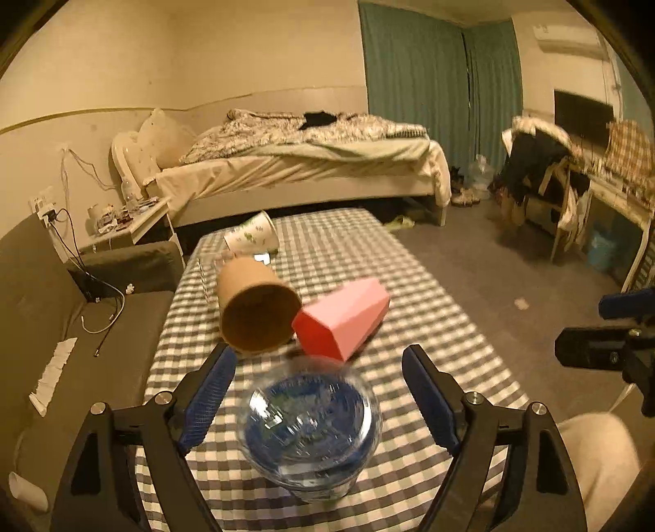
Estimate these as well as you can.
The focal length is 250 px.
[INFO] depth of the unmade bed at (311, 164): 133.7 cm
[INFO] camera proximity the point at (181, 359) vs the point at (311, 69): The point at (181, 359)
[INFO] measured distance the unmade bed at (311, 164) to the point at (334, 81): 182.6 cm
